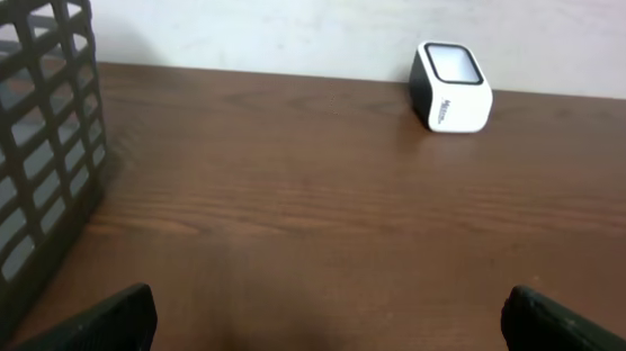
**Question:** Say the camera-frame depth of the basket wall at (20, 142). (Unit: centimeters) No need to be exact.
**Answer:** 21 cm.

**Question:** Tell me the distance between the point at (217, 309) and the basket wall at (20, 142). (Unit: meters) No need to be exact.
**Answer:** 0.16 m.

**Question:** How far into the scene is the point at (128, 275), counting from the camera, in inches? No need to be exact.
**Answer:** 11 in.

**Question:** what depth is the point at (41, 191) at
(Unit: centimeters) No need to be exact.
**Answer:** 23 cm.

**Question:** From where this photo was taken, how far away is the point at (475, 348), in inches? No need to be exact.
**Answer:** 10 in.

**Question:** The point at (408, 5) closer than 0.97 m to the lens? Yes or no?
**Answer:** Yes.

